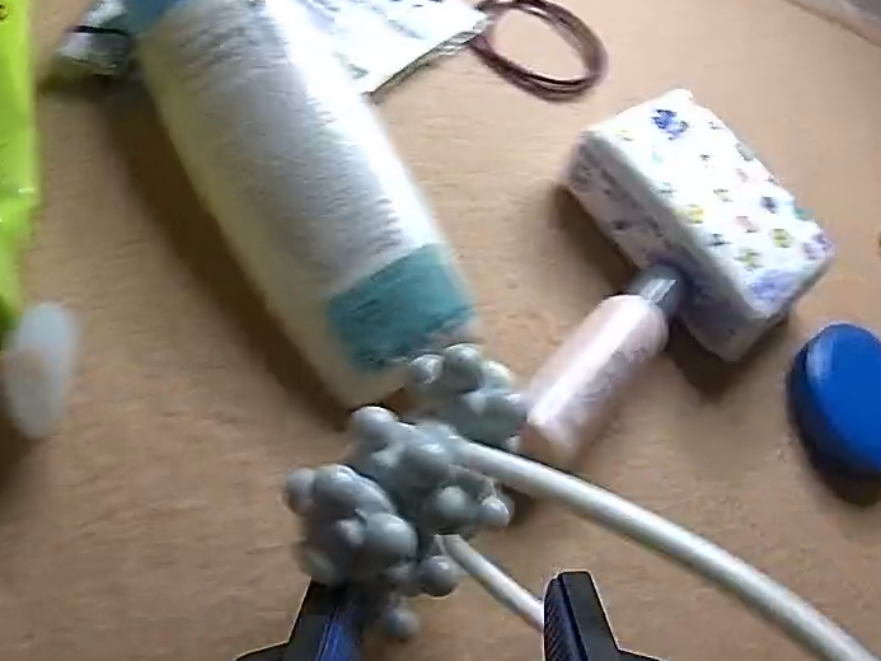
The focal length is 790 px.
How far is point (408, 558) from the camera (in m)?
0.116
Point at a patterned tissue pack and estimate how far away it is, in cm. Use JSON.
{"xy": [704, 218], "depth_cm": 20.4}
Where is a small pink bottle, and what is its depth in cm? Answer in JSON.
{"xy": [596, 370], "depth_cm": 18.3}
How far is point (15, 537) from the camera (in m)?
0.145
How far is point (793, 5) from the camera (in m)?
0.348
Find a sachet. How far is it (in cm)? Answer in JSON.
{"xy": [380, 8], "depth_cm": 23.6}
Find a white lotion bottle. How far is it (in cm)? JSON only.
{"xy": [298, 167], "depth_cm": 17.2}
